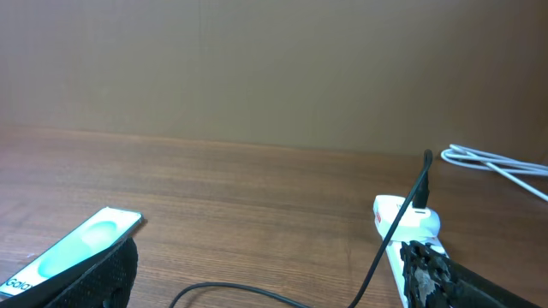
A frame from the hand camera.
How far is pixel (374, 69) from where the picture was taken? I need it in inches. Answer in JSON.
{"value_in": 22}
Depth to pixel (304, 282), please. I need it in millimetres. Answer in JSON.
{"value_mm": 303}
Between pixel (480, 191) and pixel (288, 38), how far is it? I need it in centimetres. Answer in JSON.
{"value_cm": 45}
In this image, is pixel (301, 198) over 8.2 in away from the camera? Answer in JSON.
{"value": true}
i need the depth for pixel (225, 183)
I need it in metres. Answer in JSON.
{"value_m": 0.48}
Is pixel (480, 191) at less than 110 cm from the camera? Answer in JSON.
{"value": true}
